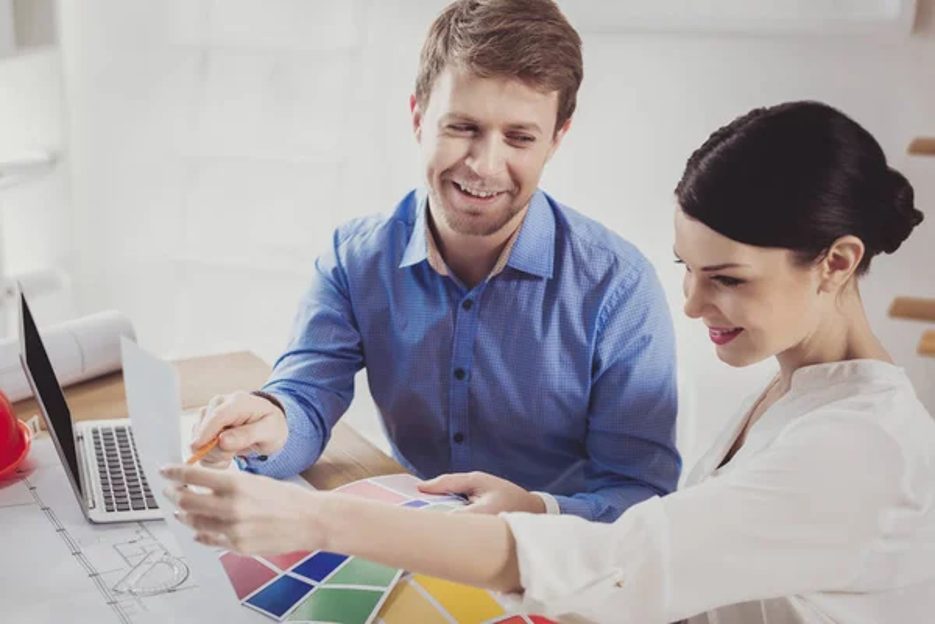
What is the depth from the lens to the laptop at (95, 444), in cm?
139.9
